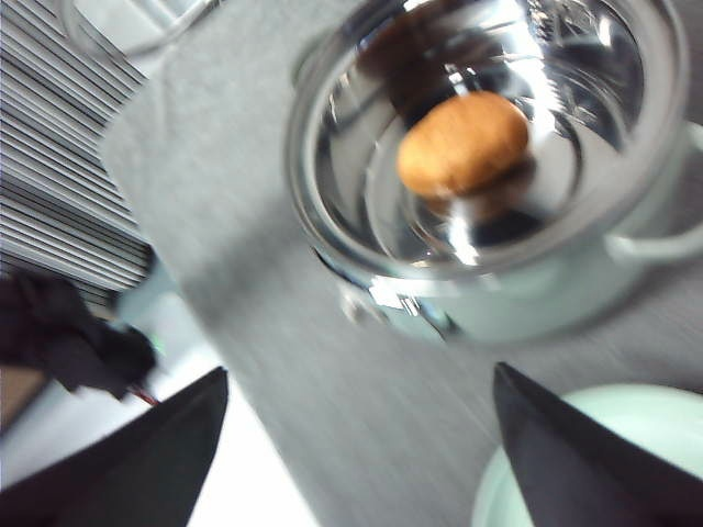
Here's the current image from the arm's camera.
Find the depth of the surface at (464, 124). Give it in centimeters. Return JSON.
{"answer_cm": 32.4}

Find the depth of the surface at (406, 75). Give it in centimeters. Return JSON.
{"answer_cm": 39.2}

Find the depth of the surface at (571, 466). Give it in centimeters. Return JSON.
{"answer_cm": 8.8}

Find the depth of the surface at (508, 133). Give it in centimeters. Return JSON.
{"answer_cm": 32.4}

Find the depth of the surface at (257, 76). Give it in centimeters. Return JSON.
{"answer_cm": 60.9}

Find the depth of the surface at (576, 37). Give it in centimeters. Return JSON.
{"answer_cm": 31.6}

